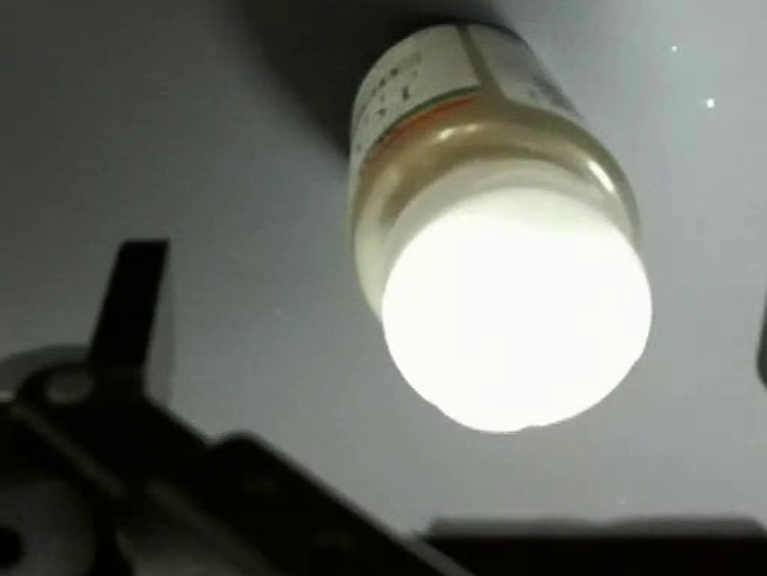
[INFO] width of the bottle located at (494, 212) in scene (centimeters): 4.6
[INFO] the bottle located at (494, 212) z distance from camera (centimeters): 16.4
